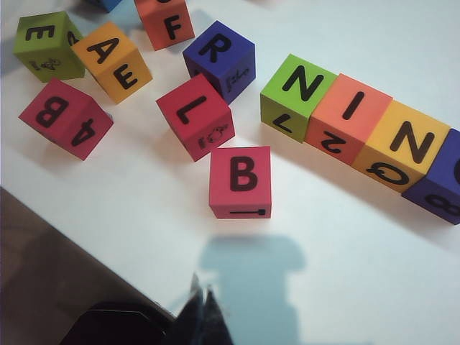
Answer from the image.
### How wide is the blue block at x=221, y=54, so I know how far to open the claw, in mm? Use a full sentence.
The true width of the blue block at x=221, y=54 is 70mm.

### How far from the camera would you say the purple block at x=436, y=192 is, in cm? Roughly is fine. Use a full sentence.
Seen from the camera, the purple block at x=436, y=192 lies at a depth of 26cm.

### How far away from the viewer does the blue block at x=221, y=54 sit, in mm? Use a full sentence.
Measured from the camera, the blue block at x=221, y=54 is 313mm away.

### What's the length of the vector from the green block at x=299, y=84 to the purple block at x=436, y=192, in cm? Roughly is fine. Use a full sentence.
The green block at x=299, y=84 and the purple block at x=436, y=192 sit about 14cm from each other.

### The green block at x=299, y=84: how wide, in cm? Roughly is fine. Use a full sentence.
Side to side, the width of the green block at x=299, y=84 is about 5cm.

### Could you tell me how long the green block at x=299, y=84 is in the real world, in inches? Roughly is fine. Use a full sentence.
Taking its longest dimension, the green block at x=299, y=84 measures about 3in.

